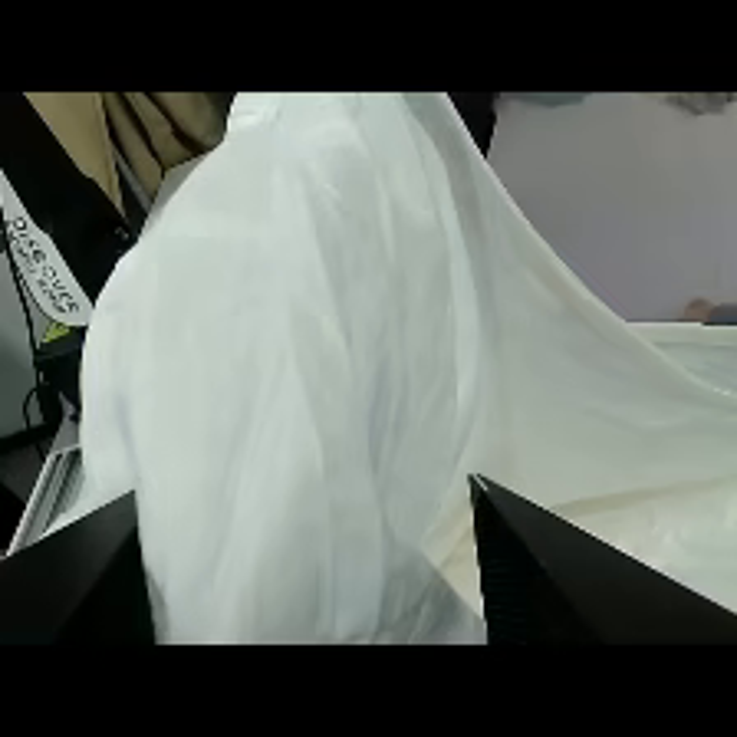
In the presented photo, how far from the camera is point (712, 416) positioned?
16.11 inches

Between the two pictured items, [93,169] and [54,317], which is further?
[93,169]

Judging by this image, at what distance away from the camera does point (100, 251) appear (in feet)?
2.160

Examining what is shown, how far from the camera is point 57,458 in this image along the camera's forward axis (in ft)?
2.350

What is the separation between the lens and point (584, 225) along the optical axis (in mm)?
605

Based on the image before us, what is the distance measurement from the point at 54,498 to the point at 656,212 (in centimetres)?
55.5

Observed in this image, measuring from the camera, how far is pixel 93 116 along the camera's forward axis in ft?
3.275

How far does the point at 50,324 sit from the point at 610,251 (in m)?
0.500

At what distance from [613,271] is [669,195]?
0.088 meters

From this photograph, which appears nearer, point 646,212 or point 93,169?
point 646,212

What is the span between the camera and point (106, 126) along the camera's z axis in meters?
1.057

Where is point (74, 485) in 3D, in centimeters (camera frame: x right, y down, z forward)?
(-22.6, 7.0, 69.4)

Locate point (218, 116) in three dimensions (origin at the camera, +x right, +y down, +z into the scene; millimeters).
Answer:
(-159, -462, 1192)

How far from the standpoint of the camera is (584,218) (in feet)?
2.004

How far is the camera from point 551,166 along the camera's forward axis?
688mm

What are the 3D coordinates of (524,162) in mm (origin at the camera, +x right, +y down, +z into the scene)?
(193, -232, 712)

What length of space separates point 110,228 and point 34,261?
0.256ft

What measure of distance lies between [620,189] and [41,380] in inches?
21.84

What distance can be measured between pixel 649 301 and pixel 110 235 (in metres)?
0.448

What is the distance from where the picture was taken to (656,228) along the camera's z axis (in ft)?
1.844
